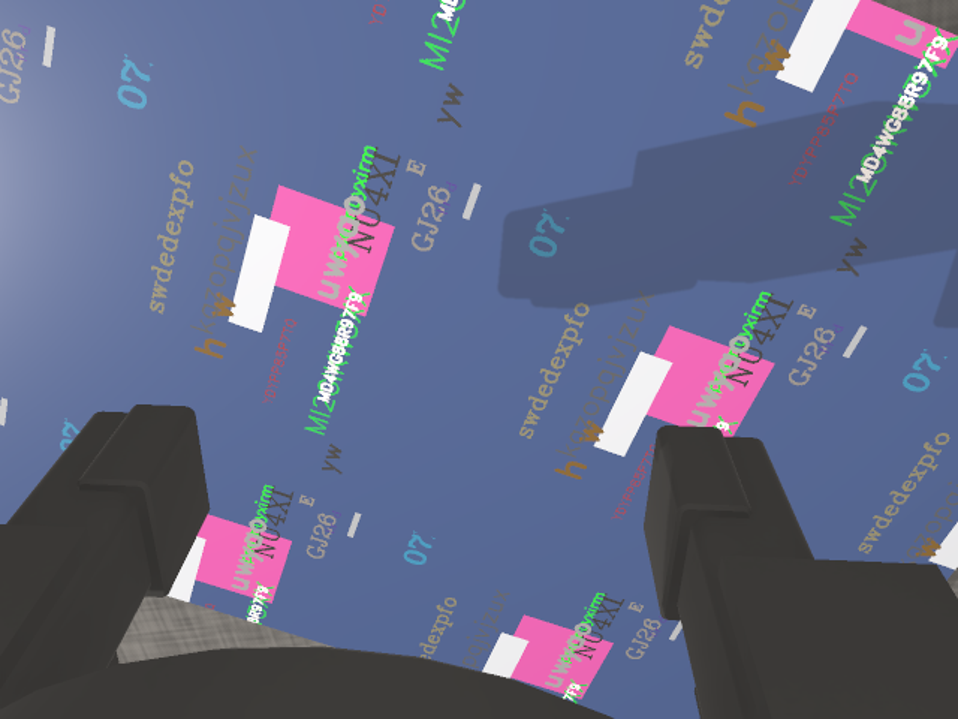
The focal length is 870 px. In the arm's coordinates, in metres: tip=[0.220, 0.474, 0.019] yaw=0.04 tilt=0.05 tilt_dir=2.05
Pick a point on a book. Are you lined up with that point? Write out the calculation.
Book: at (485, 297)
Going straight down, the gripper lands at: (453, 331)
Offset right in the picture ≈ 0.006 m
Offset up in the picture ≈ 0.008 m
Picture right, in the arm's axes = (cos(yaw), sin(yaw)) = (cos(0.04), sin(0.04)) = (0.999, 0.040)
Picture up, in the arm's axes = (-sin(yaw), cos(yaw)) = (-0.040, 0.999)
Move = offset right * picture right + offset up * picture up = 0.006 * (0.999, 0.040) + 0.008 * (-0.040, 0.999) = (0.006, 0.008) m
Goal = tip + move = (0.220, 0.474) + (0.006, 0.008) = (0.226, 0.482) m
Length of the move = sqrt(0.006^2 + 0.008^2) = 0.010 m
Lined up (within 0.02 m)? 0.010 < 0.02, so yes
